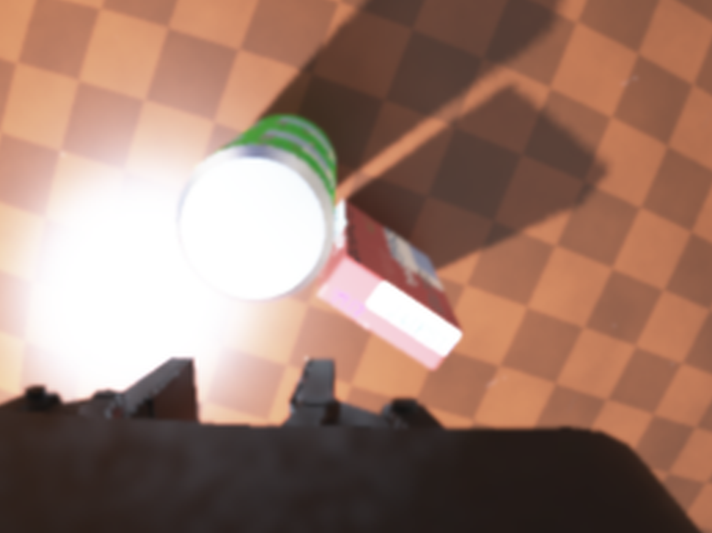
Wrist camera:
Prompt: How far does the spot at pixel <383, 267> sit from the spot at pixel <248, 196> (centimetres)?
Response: 7.7

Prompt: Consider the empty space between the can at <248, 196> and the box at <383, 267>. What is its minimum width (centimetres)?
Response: 0.9

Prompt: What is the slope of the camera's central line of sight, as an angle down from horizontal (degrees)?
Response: 73

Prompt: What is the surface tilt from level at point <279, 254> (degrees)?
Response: 0

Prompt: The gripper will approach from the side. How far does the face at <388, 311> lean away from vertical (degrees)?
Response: 90

